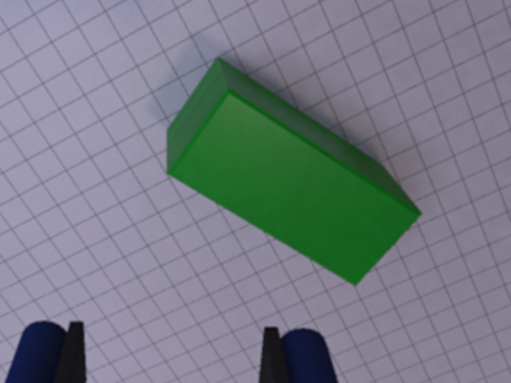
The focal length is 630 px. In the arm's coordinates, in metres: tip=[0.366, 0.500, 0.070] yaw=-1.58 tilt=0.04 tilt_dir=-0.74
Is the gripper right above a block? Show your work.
Block: at (286, 173)
Going straight down, the gripper lands at: (168, 90)
Error right in the image ≈ 0.040 m
Error up in the image ≈ -0.016 m
Image right, in the arm's axes = (cos(yaw), sin(yaw)) = (cos(-1.58), sin(-1.58)) = (-0.009, -1.000)
Image up, in the arm's axes = (-sin(yaw), cos(yaw)) = (1.000, -0.009)
Move = error right * image right + error up * image up = 0.040 * (-0.009, -1.000) + (-0.016) * (1.000, -0.009) = (-0.016, -0.040) m
Goal = tip + move = (0.366, 0.500) + (-0.016, -0.040) = (0.350, 0.460) m
Length of the move = sqrt((-0.016)^2 + (-0.040)^2) = 0.043 m
Lined up (within 0.02 m)? 0.043 >= 0.02, so no
